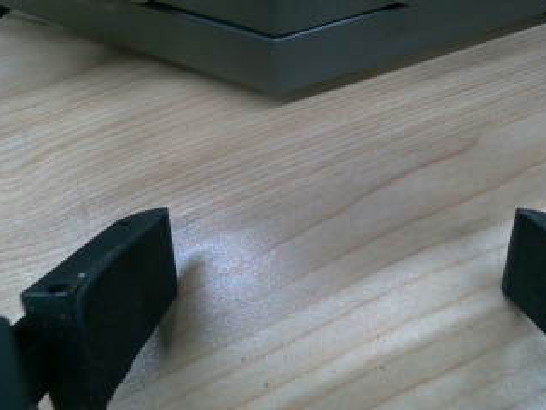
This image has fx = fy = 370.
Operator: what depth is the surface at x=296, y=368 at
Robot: 8.9 cm
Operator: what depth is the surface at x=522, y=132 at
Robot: 11.5 cm
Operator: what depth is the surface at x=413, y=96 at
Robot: 12.5 cm
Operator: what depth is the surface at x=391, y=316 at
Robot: 9.2 cm
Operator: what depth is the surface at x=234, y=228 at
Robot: 10.7 cm
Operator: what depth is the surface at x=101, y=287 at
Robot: 6.2 cm
